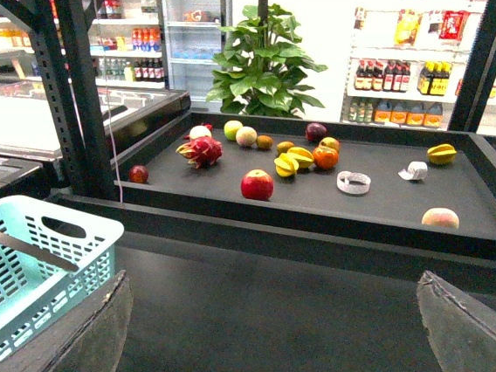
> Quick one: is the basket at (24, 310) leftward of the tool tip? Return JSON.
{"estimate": true}
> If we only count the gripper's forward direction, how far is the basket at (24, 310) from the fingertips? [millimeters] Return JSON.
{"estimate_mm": 207}
